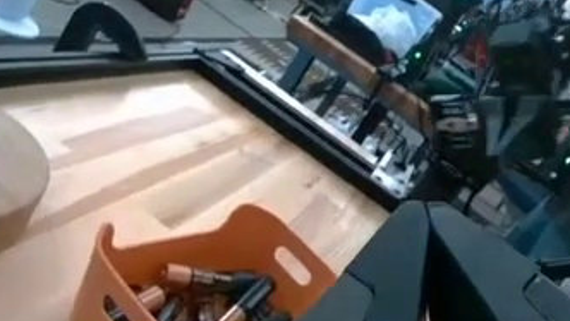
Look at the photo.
The range from the camera to point column 505, row 112 is four hundred eighty-three millimetres.
Along the camera's viewing axis, point column 19, row 98 is four hundred eighty-nine millimetres out.
The additional distance from the camera to point column 76, row 33, beyond point column 79, row 177, is two hundred twenty-two millimetres.
The Euclidean distance from point column 361, row 169 to point column 291, row 157 measures one hundred seven millimetres.
distance from point column 505, row 112 to point column 241, row 2 is roughly four thousand six hundred thirty-nine millimetres
Measured from the camera, the farther of point column 241, row 2 and point column 361, row 169 is point column 241, row 2.
Looking through the camera, point column 291, row 157 is about seven hundred three millimetres away.
